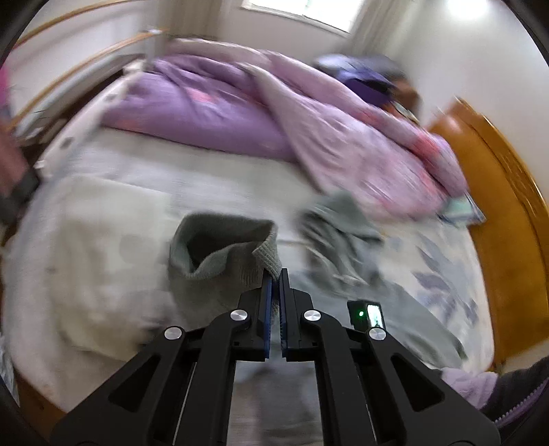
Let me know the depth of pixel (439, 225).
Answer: In camera coordinates, pixel (439, 225) has a depth of 797 millimetres.
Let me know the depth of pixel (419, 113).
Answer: In camera coordinates, pixel (419, 113) has a depth of 1603 millimetres.
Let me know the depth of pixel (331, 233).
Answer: In camera coordinates, pixel (331, 233) has a depth of 556 millimetres.
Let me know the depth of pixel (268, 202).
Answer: In camera coordinates, pixel (268, 202) has a depth of 588 millimetres.
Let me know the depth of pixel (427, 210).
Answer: In camera coordinates, pixel (427, 210) has a depth of 694 millimetres.
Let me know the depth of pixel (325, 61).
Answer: In camera coordinates, pixel (325, 61) has a depth of 1774 millimetres.
